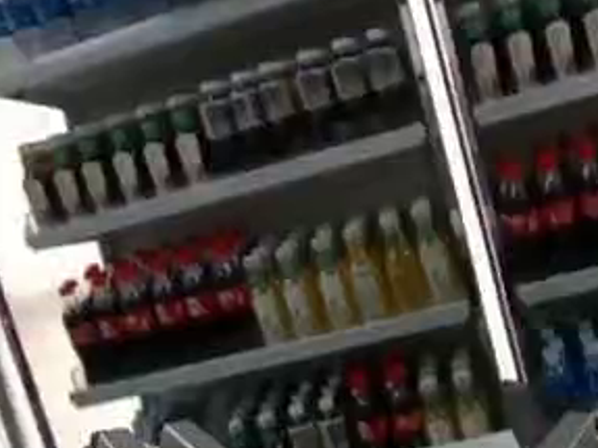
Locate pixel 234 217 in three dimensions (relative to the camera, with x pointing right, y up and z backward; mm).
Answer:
(-161, 14, -1782)

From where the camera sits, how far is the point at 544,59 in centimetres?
133.7

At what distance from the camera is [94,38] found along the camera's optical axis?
1.557 metres

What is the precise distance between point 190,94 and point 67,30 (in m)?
0.325

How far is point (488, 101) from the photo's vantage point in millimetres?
1318

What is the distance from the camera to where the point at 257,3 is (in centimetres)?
142.2

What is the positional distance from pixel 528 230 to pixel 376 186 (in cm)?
49.4

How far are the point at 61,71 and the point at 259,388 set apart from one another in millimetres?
837

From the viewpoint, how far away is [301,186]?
5.730 ft

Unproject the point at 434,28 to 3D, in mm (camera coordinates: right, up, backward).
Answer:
(234, 335, -1187)

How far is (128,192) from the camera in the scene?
151.4 cm

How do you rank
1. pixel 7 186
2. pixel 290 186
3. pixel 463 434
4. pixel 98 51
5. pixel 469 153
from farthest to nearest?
pixel 7 186, pixel 290 186, pixel 98 51, pixel 463 434, pixel 469 153

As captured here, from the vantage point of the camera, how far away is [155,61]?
1.634m

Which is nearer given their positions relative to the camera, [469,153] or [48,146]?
[469,153]

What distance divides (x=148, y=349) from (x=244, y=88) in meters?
0.599

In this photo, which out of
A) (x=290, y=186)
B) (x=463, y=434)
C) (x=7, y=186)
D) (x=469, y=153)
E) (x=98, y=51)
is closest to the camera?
(x=469, y=153)

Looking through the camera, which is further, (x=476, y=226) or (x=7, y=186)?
(x=7, y=186)

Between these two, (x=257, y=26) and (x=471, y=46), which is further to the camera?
(x=257, y=26)

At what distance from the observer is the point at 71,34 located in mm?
1572

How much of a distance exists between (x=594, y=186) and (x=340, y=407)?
0.678m

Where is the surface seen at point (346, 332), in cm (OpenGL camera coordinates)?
(9.8, -21.8, -138.0)

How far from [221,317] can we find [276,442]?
0.956 feet

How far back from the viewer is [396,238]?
1.376 meters
